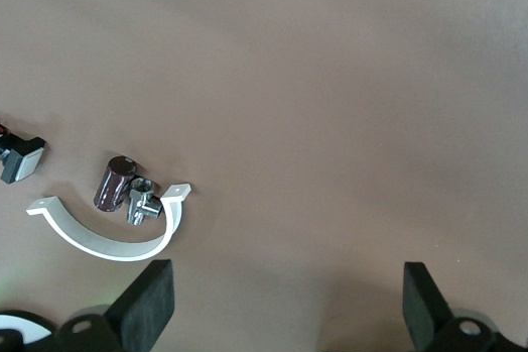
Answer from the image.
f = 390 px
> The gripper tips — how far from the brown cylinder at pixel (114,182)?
32.2 cm
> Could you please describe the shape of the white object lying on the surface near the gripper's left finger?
A curved arc with flared ends
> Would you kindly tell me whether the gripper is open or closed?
It is open.
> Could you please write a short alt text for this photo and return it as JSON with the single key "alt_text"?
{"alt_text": "A white curved bracket, a dark brown cylinder and a shiny metal fitting lie together on a plain beige-brown surface, with black gripper parts along the bottom edge."}
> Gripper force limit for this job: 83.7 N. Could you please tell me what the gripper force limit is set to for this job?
The gripper force limit for this job is 83.7 N.
